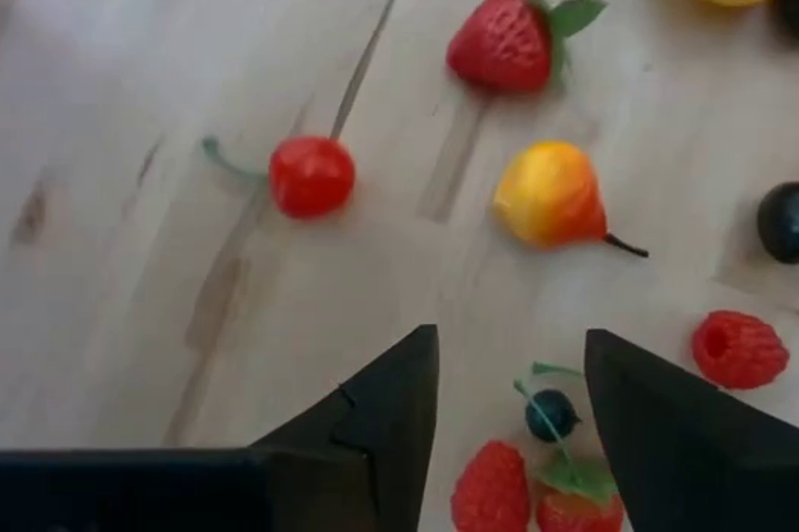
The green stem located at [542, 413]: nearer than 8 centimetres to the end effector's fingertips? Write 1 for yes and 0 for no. 1
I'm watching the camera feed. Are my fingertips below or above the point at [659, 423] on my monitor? Above
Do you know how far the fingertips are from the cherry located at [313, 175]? Roughly 7.5 centimetres
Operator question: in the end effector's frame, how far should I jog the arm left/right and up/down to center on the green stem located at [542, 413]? 1.2 centimetres right / 3.6 centimetres down
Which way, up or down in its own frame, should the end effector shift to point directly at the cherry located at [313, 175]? Up
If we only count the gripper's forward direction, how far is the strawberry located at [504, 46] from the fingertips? Roughly 5.6 centimetres
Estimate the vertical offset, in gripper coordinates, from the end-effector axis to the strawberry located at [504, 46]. 6.5 centimetres up
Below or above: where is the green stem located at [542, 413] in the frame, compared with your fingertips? Below
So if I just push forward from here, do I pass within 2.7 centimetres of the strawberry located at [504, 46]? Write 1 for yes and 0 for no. 0
